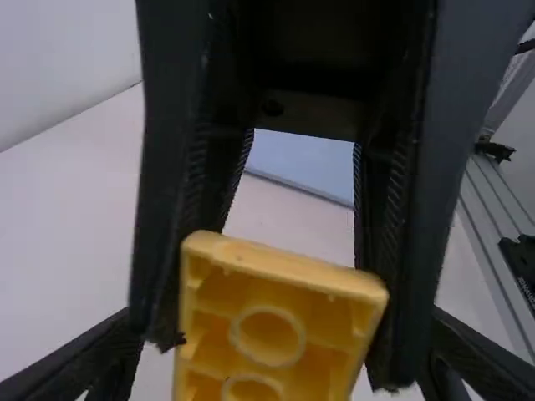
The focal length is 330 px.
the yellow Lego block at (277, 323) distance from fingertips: 4.3 cm
